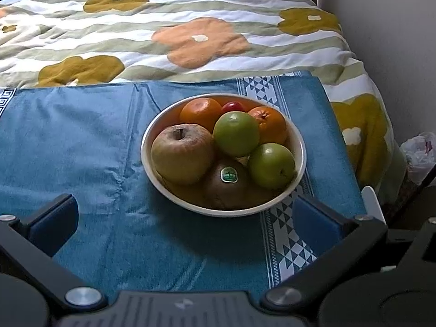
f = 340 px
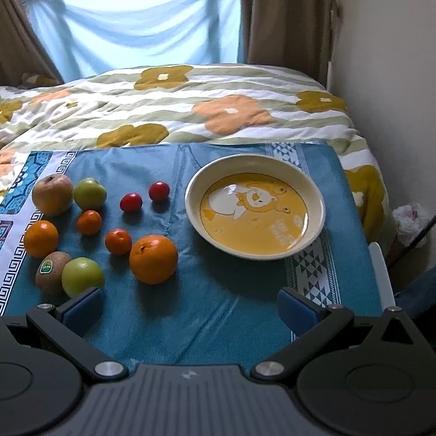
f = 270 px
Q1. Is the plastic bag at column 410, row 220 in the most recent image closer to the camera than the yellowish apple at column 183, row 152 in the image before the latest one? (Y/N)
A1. N.

